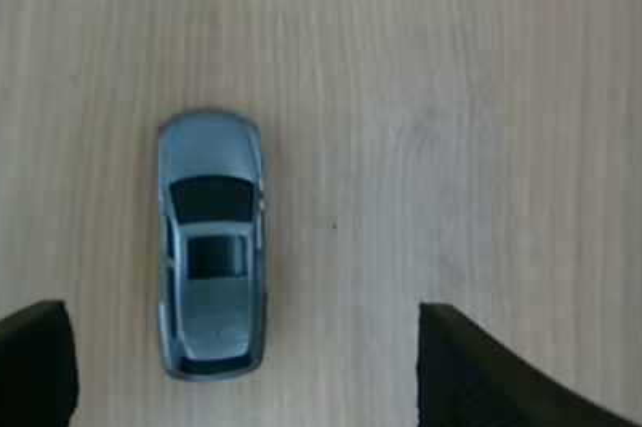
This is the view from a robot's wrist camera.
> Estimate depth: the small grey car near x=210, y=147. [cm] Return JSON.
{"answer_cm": 15.1}
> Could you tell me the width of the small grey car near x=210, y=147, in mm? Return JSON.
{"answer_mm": 24}
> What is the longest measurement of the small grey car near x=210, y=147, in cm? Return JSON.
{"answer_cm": 6.5}
